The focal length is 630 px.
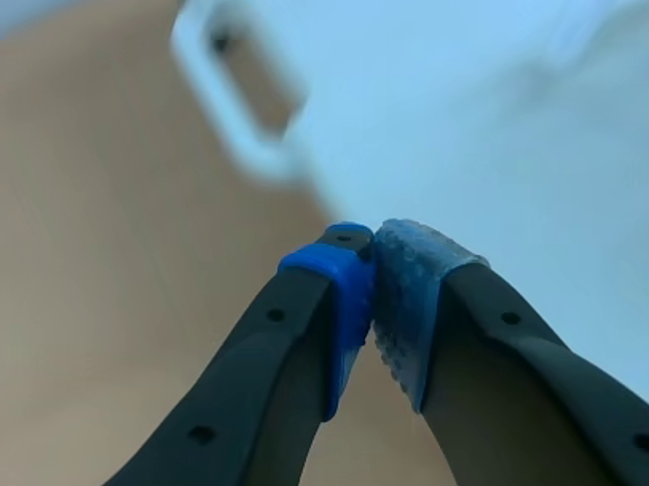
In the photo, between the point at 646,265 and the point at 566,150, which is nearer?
the point at 646,265

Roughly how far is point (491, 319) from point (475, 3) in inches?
12.18

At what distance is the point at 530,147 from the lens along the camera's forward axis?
0.308 metres

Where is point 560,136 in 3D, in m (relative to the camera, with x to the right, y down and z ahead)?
(0.117, -0.053, 0.310)

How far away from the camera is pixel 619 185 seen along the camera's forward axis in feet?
0.968

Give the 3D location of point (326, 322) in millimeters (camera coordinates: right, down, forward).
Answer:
(0, 13, 104)

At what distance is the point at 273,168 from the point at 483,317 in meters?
0.238

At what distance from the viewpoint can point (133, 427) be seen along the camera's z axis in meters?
0.484

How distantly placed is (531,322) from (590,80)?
0.898 feet

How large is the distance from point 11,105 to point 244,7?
0.395 metres

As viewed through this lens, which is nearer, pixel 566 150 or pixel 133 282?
pixel 566 150

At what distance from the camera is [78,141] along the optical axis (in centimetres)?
61.8

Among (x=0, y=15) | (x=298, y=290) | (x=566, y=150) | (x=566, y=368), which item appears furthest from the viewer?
(x=0, y=15)

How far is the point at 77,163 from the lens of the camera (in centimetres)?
60.6

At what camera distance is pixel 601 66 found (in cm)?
32.8

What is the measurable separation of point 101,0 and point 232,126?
0.478 meters

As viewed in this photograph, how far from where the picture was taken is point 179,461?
0.065 meters

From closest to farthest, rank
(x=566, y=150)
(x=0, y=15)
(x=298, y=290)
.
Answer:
(x=298, y=290) < (x=566, y=150) < (x=0, y=15)

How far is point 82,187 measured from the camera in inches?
23.34

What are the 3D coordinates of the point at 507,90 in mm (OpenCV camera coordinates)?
(95, -80, 325)

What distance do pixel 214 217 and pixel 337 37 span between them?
25.7cm

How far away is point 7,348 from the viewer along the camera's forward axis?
523 millimetres

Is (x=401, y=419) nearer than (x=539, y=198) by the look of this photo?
No
